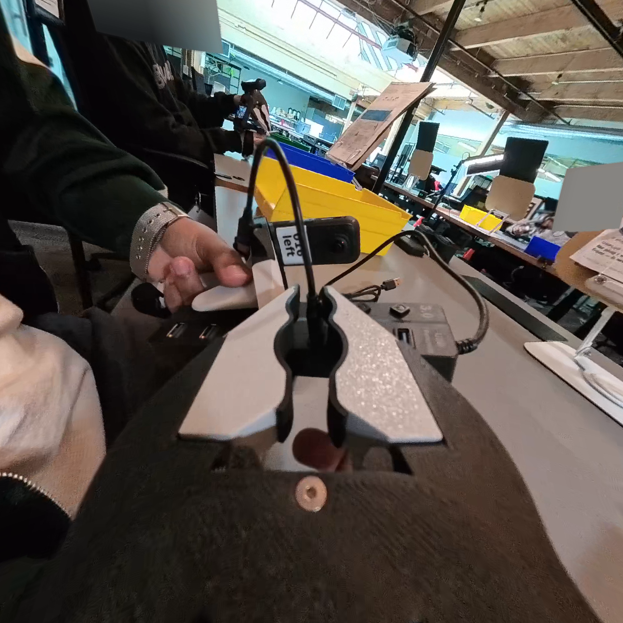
how about the point at (387,182), is it farther than 600 cm from the camera
Write 1 for yes and 0 for no.
0
depth from camera for the point at (527,383)
(in cm)
35.6 cm.
The point at (148,262) vs the point at (303,553), which is nearer the lens?
The point at (303,553).
ok so the point at (96,415) and the point at (603,42), which one is further away from the camera in this shot
The point at (603,42).
How far is the point at (148,262) located from the point at (387,182) (cm)?
322.8 cm.
